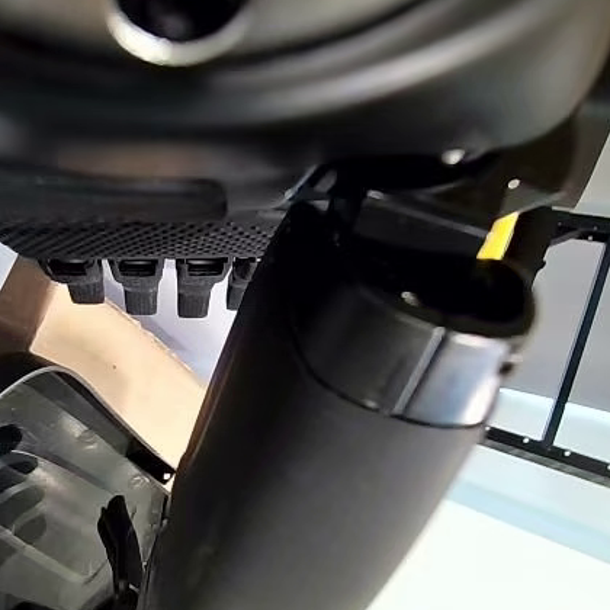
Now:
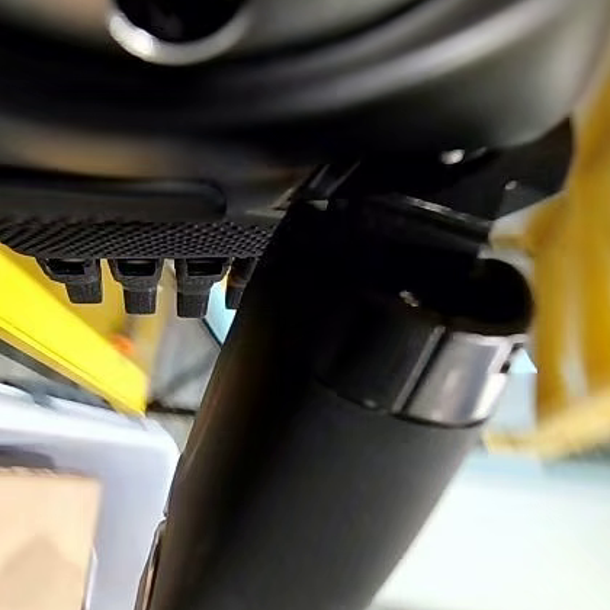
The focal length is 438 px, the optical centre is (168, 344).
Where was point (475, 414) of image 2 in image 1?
on the gripper
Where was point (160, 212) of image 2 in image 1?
on the gripper
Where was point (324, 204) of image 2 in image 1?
on the gripper
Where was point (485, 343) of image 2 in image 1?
on the gripper
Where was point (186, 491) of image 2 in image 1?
on the gripper
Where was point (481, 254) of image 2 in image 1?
on the gripper
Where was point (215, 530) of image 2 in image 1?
on the gripper
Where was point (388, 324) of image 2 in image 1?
on the gripper
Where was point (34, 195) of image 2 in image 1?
on the gripper
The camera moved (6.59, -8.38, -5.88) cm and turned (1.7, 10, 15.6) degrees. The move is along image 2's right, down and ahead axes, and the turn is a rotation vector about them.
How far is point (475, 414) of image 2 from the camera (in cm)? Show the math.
Same point in image 1: it moves with the camera, so can't triangulate
Depth by eye ≈ 5.5 cm
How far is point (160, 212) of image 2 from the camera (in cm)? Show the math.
Same point in image 1: it moves with the camera, so can't triangulate
Depth by eye ≈ 6.4 cm
